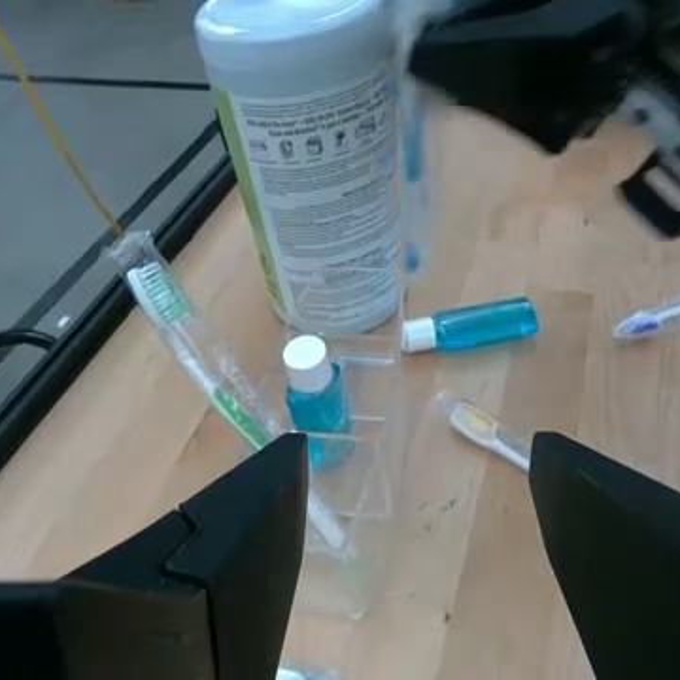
1. If the gripper swept sideways toward the green brush at [189, 344], which of its sides, right or left, would the gripper reach first, as seen from the camera?
right
2. Which half of the picture (left or right) would you mask so that the green brush at [189, 344] disappears?
left
